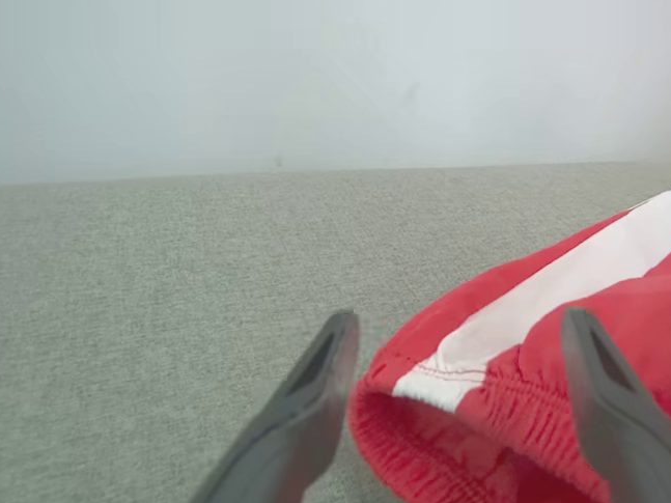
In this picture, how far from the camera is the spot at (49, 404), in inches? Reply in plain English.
The spot at (49, 404) has a depth from the camera of 7.1in.
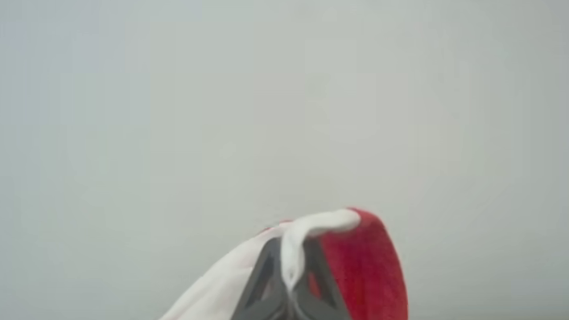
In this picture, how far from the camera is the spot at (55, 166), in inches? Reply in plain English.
The spot at (55, 166) has a depth from the camera of 28.8in.
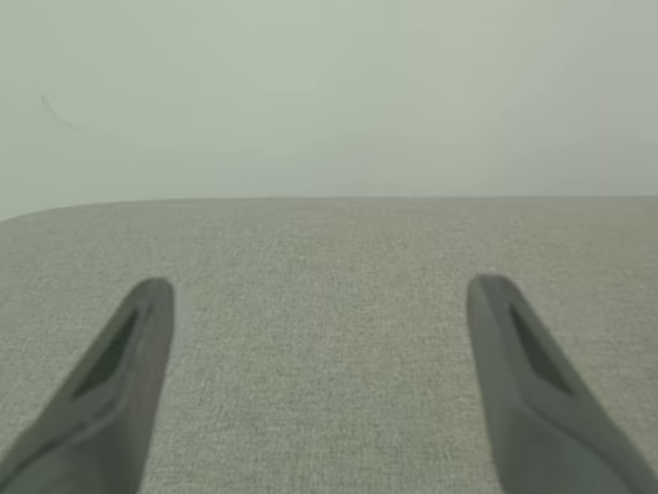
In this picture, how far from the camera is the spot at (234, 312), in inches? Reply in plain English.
The spot at (234, 312) has a depth from the camera of 14.7in.
